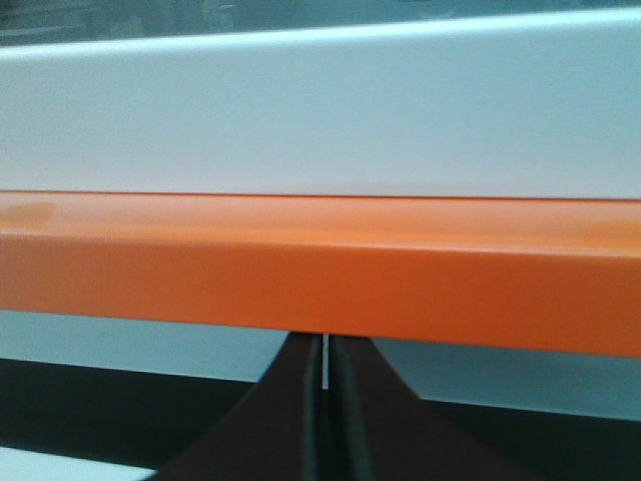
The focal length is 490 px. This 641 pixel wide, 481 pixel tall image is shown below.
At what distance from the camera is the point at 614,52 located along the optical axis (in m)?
0.091

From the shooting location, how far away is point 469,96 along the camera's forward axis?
9.8cm

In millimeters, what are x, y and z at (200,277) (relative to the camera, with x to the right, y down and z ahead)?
(-25, 11, 104)

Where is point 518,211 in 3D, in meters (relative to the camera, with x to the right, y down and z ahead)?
(0.040, -0.002, 0.101)

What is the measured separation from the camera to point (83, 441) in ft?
0.669

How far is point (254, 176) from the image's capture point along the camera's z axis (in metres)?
0.113

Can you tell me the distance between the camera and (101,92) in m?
0.113

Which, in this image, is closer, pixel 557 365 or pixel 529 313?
pixel 529 313

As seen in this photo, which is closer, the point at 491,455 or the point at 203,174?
the point at 491,455

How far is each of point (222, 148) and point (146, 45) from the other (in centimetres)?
2.7

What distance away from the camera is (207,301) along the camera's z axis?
0.105 m

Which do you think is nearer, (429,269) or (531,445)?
(429,269)

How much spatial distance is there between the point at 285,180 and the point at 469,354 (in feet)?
0.322

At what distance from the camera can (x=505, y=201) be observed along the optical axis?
0.105 metres

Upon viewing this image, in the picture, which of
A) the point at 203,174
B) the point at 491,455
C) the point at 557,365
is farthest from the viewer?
the point at 557,365

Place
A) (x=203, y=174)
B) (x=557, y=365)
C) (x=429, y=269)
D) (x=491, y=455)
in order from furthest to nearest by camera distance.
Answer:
1. (x=557, y=365)
2. (x=203, y=174)
3. (x=429, y=269)
4. (x=491, y=455)

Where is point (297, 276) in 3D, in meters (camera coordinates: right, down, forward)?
(-0.004, 0.011, 0.099)

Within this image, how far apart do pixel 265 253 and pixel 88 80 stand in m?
0.058

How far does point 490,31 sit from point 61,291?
10.5 centimetres

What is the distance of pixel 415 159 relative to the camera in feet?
0.345

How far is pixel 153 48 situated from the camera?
0.108 metres

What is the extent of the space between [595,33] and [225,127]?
75mm
